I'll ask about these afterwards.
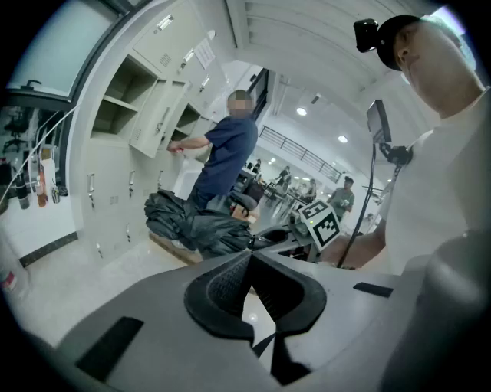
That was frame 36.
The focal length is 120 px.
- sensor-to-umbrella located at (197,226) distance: 195 mm.
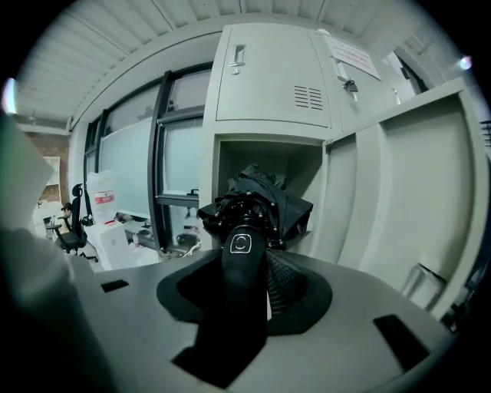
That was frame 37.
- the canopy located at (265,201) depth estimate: 116 mm.
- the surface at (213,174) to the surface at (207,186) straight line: 29 mm.
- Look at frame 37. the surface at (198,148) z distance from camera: 997 mm.
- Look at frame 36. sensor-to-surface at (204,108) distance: 913 mm.
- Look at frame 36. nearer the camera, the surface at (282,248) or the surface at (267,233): The surface at (282,248).
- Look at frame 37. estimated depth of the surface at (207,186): 246 mm.
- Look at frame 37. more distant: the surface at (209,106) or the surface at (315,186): The surface at (315,186).
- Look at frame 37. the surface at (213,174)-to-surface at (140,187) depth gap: 878 mm.
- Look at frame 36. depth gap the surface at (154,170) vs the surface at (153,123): 339 mm.
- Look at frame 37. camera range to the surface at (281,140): 238 mm.
